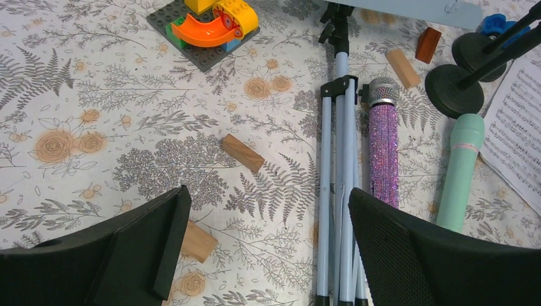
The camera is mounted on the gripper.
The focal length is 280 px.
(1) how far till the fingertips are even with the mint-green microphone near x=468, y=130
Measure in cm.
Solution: 22.6cm
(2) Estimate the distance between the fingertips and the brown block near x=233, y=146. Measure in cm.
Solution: 21.3cm
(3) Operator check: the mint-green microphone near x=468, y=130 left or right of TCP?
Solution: right
